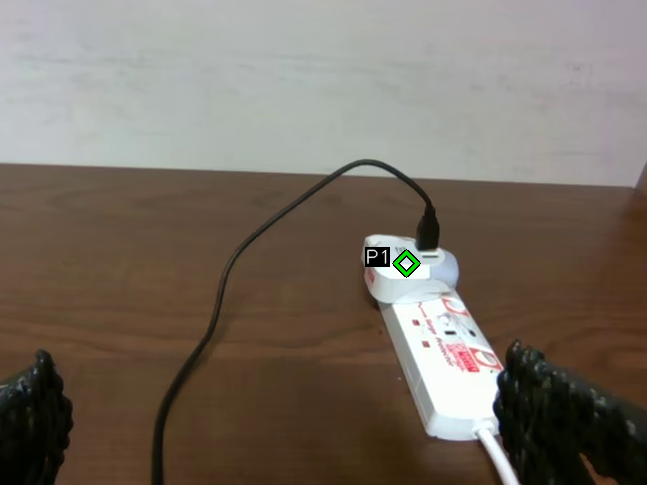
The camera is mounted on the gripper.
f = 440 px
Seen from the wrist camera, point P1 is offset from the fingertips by 10 centimeters right.
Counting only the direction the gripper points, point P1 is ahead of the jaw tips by 22 centimeters.
